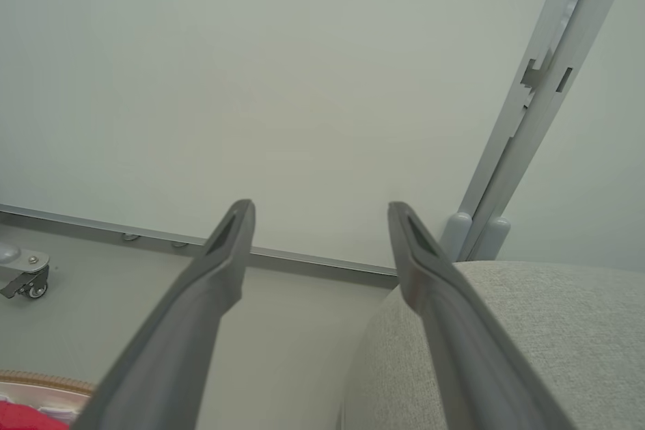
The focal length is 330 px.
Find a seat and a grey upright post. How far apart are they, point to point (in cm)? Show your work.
Seat: at (589, 341), depth: about 23.9 cm
Grey upright post: at (528, 115), depth: about 49.3 cm
Gap in the image plane: about 24.9 cm
Depth gap = 49.3 - 23.9 = 25.4 cm
Straight-line distance = sqrt(gap in the image plane^2 + depth gap^2) = sqrt(24.9^2 + 25.4^2) = 35.6 cm
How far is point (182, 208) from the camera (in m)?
0.638
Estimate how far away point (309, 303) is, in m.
0.663
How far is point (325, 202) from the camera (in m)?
0.601
